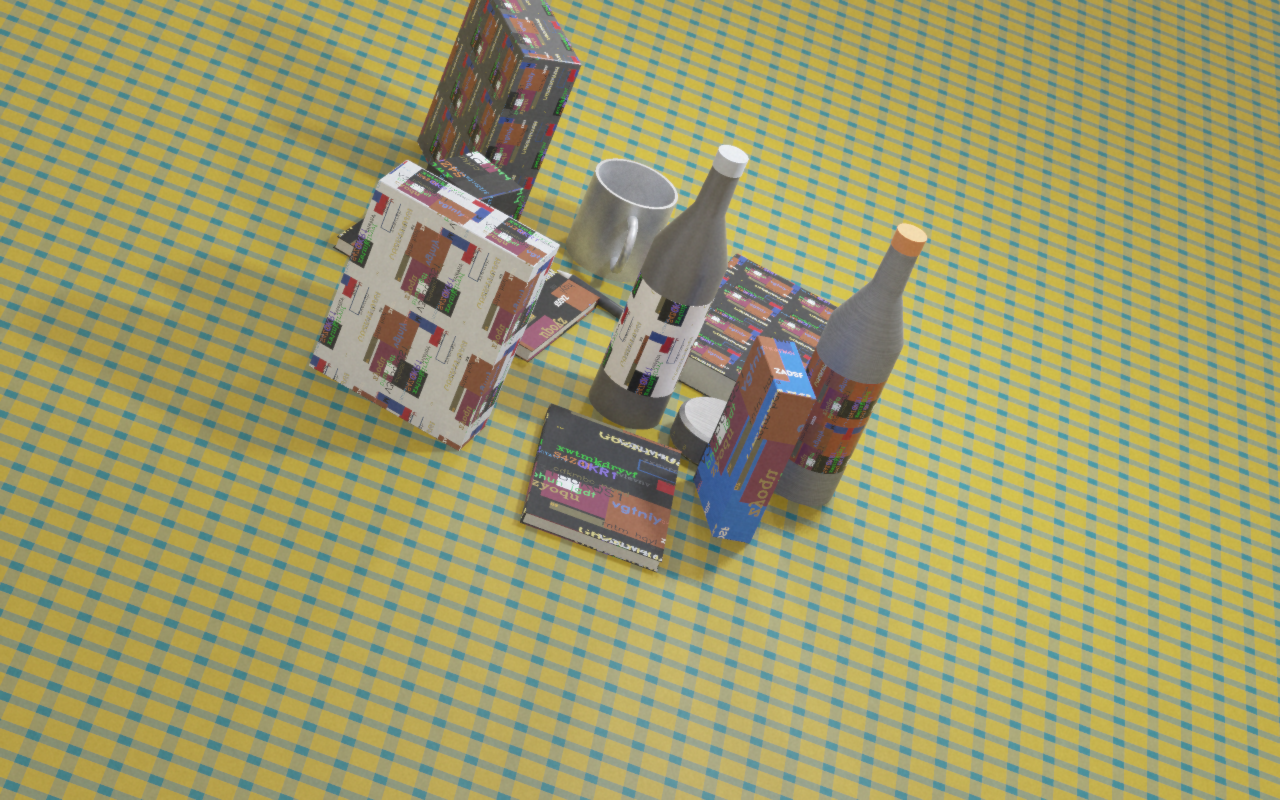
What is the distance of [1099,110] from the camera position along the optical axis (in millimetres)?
4841

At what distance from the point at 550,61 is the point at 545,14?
94 millimetres

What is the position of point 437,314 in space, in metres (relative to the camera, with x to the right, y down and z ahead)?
(-0.188, -0.079, 3.663)

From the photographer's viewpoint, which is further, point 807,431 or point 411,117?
point 411,117

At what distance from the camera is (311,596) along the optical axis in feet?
11.291

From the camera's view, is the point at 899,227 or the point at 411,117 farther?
the point at 411,117

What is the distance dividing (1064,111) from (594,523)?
4.420ft

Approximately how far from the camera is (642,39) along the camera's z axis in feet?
14.950

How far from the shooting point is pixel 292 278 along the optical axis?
385.9cm

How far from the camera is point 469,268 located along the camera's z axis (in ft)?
11.912

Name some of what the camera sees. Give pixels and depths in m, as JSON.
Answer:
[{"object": "box", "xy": [754, 439], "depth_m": 3.691}, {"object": "bottle", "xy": [668, 304], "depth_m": 3.778}]

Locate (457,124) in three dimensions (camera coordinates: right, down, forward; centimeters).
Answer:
(-18.9, -28.5, 408.1)

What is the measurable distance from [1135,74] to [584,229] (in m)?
1.153

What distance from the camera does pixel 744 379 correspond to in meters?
3.740

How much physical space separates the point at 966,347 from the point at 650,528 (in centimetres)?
65.6

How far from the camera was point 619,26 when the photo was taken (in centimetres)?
456.3

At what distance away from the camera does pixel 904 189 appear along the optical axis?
4.481 meters

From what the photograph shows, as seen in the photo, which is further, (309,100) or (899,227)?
(309,100)
